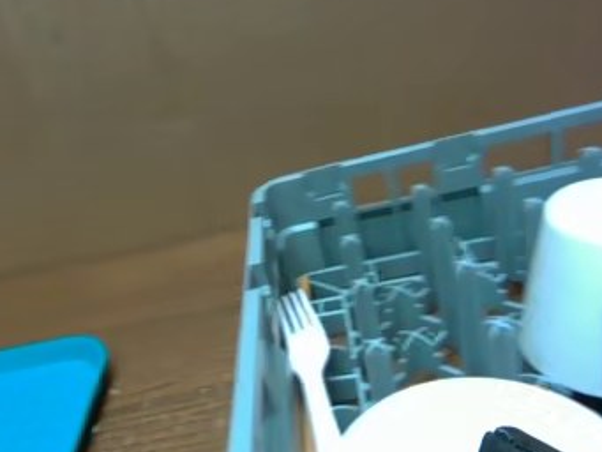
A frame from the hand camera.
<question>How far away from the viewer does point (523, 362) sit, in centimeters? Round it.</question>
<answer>33 cm</answer>
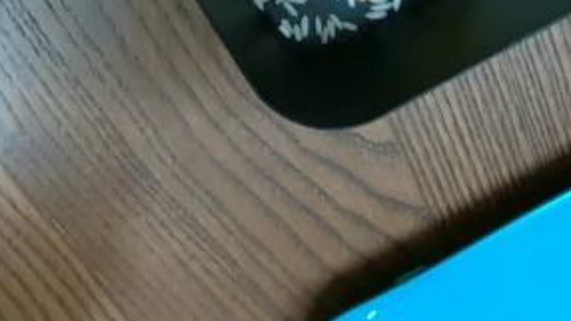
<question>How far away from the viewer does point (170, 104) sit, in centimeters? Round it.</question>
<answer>21 cm</answer>
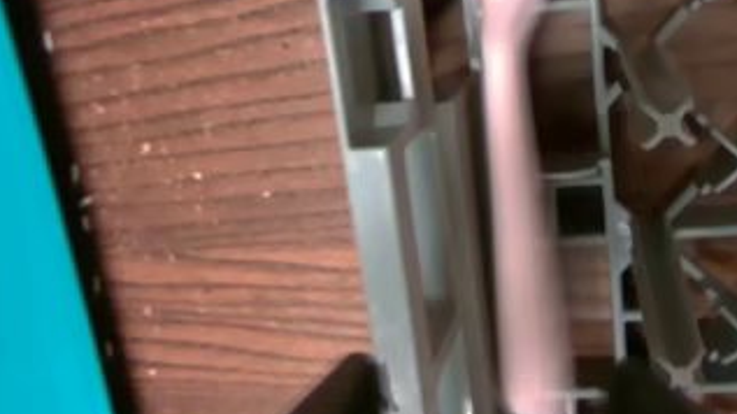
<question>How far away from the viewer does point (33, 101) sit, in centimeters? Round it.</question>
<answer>28 cm</answer>
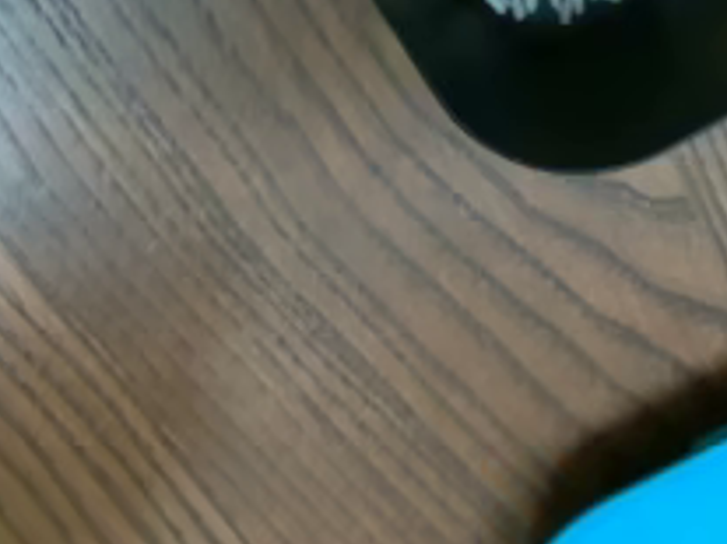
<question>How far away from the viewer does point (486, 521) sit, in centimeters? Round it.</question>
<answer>26 cm</answer>
